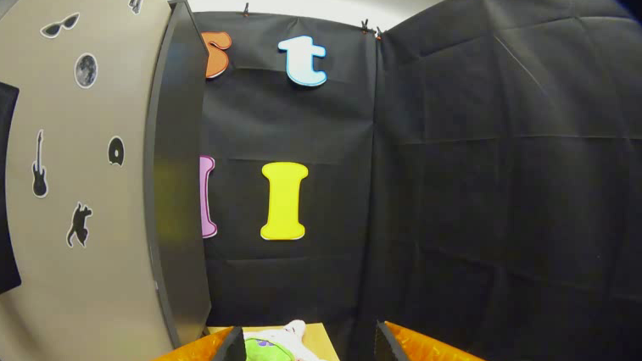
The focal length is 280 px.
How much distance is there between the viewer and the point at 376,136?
112.6 centimetres

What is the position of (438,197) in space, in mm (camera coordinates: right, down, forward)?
(382, 57, 829)

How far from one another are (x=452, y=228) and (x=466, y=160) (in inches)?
9.41

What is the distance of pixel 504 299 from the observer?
21.80 inches

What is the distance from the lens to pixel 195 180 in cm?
65.1

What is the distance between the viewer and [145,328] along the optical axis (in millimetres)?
291

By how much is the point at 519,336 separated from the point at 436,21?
3.997 ft

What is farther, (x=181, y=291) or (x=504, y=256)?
(x=504, y=256)

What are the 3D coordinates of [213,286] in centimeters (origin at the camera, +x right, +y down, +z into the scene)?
(-40.8, 44.9, 90.3)

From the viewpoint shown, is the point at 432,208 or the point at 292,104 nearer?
the point at 432,208

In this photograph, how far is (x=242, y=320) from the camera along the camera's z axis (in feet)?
3.093

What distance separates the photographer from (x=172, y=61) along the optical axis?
1.374ft

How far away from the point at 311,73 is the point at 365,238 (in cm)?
80.4

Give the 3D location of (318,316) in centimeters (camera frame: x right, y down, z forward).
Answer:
(-0.4, 67.2, 105.5)

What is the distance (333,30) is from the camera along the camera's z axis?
108.6 centimetres

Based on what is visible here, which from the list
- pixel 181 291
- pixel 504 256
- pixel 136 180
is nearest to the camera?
pixel 136 180

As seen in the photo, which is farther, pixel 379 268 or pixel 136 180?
pixel 379 268

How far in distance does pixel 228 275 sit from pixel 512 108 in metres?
1.136

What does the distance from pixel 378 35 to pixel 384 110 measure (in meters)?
0.488

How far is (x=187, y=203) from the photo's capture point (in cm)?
57.3

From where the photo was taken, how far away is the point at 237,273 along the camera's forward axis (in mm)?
938

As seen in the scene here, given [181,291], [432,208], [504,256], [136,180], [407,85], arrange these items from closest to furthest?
[136,180]
[181,291]
[504,256]
[432,208]
[407,85]

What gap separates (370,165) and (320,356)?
824mm
